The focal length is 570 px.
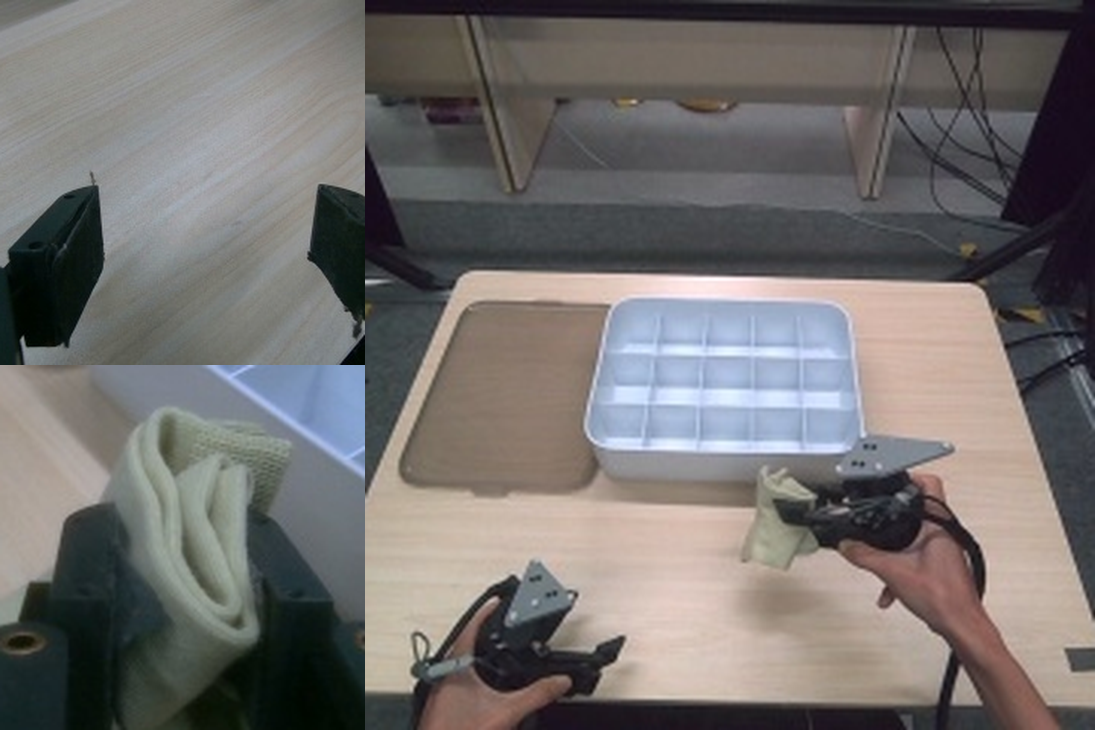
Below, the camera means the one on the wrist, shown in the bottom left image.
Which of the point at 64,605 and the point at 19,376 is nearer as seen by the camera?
the point at 64,605

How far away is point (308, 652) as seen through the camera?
0.259ft

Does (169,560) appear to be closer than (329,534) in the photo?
Yes

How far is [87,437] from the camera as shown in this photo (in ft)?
0.968

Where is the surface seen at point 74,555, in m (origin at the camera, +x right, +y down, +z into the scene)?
(-0.016, 0.001, 0.083)

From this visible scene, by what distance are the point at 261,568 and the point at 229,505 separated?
0.012 meters

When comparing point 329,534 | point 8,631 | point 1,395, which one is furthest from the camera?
point 1,395

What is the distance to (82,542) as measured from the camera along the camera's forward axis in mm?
87

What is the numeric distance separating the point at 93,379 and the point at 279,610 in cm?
26.7

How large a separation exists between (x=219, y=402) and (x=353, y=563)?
0.239ft

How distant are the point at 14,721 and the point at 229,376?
16.4cm

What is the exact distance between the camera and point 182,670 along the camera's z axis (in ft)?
0.265

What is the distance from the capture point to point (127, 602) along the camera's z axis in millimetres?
83

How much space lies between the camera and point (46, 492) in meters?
0.272

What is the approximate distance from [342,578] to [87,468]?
0.441 ft

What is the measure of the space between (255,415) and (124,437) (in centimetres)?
11.5

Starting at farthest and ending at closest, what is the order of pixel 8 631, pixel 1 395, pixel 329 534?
pixel 1 395 > pixel 329 534 > pixel 8 631

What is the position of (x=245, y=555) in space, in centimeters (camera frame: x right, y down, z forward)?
(0.9, 0.1, 8.8)

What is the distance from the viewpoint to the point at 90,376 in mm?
317

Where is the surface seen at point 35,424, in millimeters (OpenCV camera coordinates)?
(-80, -67, 301)

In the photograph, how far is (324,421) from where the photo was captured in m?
0.288

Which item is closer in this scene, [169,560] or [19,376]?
[169,560]

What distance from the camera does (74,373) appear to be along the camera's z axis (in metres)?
0.326
